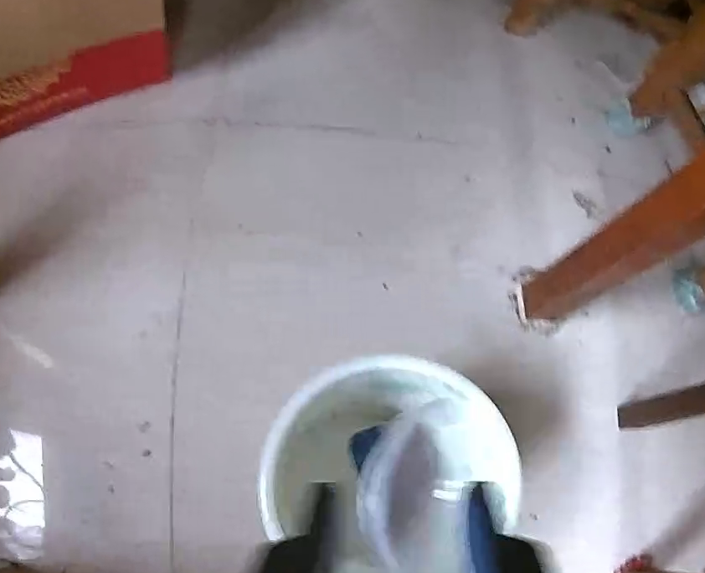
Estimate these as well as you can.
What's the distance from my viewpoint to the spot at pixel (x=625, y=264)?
41.2cm
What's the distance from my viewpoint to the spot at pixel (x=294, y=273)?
54.8cm
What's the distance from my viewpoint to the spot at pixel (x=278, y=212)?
57.1cm
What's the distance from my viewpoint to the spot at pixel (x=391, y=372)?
35.7cm
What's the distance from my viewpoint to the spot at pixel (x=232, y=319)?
51.9cm
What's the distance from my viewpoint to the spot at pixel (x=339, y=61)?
67.0cm
